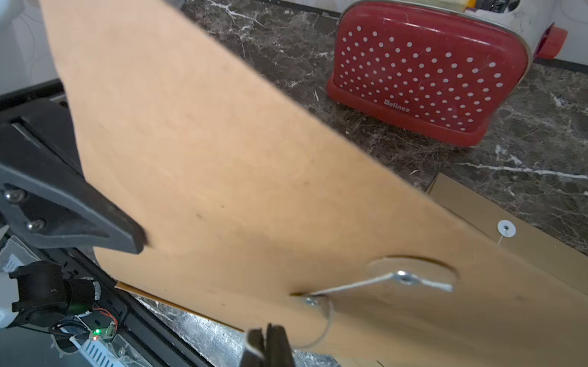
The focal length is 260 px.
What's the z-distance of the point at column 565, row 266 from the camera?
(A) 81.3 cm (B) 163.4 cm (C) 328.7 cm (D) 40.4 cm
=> (D)
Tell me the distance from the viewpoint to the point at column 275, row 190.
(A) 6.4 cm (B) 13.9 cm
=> (A)
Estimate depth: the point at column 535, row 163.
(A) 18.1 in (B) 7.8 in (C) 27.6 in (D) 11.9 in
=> (A)
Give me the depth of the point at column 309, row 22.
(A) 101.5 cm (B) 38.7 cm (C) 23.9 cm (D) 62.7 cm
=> (D)
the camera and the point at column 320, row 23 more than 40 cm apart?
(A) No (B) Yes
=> (B)
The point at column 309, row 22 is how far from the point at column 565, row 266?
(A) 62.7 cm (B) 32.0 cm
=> (A)
